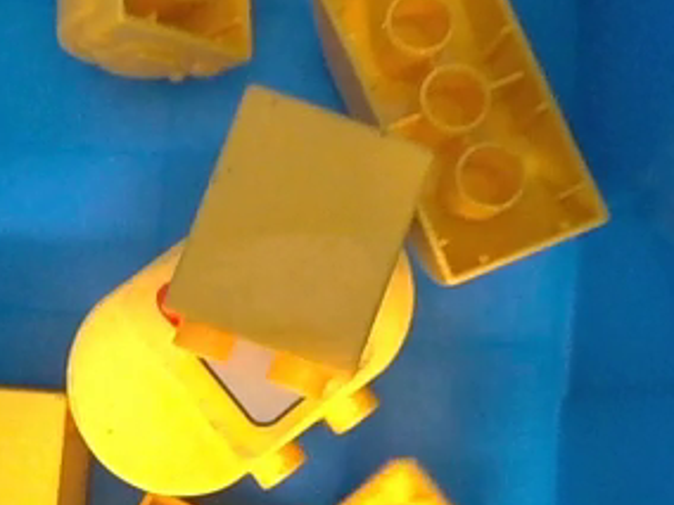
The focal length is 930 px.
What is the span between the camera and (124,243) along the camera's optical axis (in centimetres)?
18.8

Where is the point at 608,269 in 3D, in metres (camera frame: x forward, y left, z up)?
(0.183, -0.051, -0.003)

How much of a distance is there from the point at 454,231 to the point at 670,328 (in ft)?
0.133

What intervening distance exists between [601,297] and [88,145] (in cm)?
10.6

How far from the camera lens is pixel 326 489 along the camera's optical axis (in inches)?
7.22

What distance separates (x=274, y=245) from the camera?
0.145m

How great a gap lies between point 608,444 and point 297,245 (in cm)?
7.2

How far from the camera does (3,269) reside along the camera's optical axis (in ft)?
0.604

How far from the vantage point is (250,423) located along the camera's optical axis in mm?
154

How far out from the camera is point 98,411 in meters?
0.152

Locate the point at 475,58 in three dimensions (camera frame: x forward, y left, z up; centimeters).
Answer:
(18.0, -2.5, 3.6)

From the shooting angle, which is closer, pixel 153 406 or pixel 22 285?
pixel 153 406

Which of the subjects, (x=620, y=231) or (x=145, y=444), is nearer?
(x=145, y=444)

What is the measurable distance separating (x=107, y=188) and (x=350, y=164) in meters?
0.064

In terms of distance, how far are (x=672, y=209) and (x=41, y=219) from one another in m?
0.118

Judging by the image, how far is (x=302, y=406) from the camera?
6.08 inches

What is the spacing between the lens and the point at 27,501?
0.148 metres

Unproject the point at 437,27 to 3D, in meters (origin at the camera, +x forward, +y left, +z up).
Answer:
(0.180, -0.018, 0.042)

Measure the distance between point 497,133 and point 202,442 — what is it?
79 mm

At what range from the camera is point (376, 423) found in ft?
0.612

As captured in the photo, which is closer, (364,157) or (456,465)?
(364,157)
